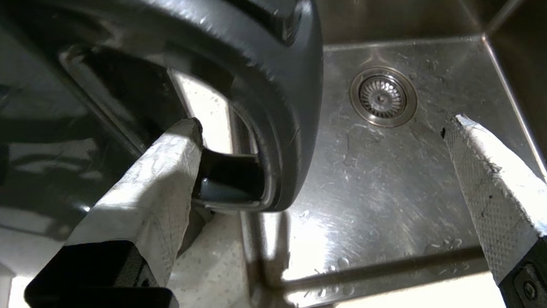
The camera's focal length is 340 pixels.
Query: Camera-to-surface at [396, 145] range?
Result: Approx. 52.2 centimeters
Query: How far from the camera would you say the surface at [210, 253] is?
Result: Approx. 25.1 centimeters
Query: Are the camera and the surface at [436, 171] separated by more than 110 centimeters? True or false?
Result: False
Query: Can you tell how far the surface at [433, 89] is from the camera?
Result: Approx. 54.4 centimeters
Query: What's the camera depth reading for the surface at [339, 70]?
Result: Approx. 56.5 centimeters
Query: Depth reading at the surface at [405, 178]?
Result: Approx. 50.7 centimeters
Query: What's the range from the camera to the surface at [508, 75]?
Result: Approx. 54.1 centimeters
